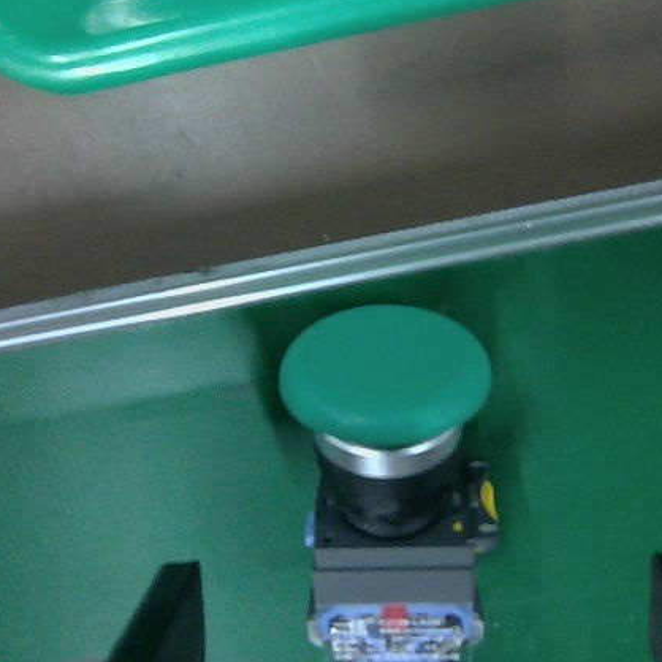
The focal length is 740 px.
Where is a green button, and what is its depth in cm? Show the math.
Location: (376, 376)
Endpoints: (281, 376), (490, 376)
Apparent span = 490 - 281 = 209 px
True span: about 4.1 cm
Distance from the camera = focal length * true span / apparent span = 740 * 4.1 / 209 = 14.5 cm
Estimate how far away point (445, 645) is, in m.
0.152
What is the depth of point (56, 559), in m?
0.182
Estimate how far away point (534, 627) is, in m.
0.186
